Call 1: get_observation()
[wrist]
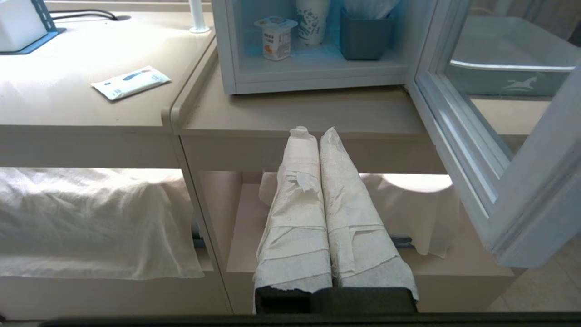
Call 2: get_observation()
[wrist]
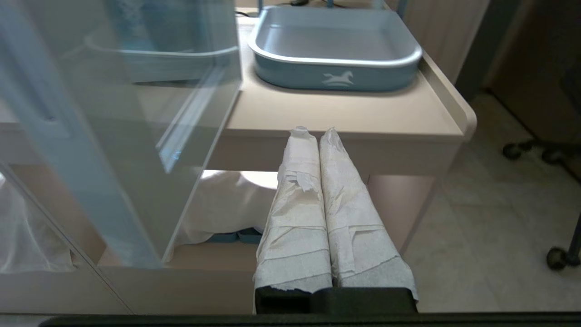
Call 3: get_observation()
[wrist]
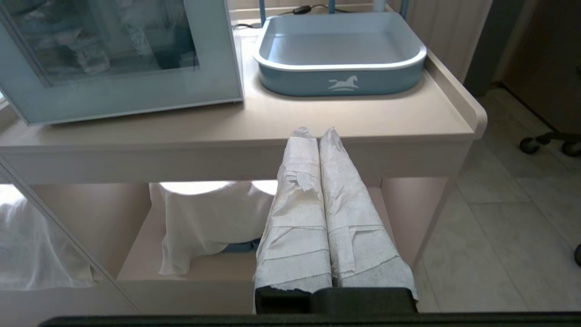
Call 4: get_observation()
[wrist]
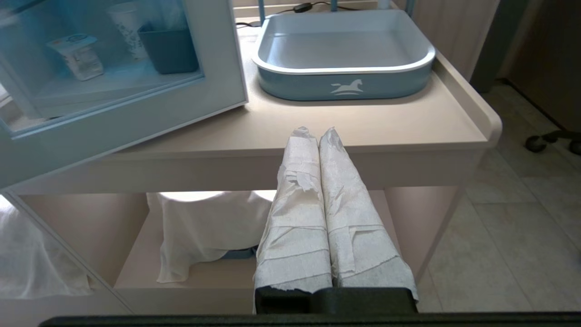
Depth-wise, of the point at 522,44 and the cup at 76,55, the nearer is the cup at 76,55.
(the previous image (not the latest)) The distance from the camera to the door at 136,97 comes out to 19.9 inches.
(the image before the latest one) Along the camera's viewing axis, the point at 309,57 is 27.9 inches out.
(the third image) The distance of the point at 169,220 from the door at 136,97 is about 15.3 inches.
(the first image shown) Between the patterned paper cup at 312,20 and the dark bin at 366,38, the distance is 4.8 inches.
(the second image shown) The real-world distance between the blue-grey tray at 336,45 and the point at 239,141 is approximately 16.0 inches.
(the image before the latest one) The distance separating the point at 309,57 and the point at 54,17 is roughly 19.0 inches.
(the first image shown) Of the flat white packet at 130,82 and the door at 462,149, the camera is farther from the flat white packet.
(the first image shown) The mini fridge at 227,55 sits 19.2 inches from the camera.
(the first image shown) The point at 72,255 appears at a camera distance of 33.1 inches.
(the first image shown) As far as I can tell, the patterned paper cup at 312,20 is 22.7 inches from the camera.
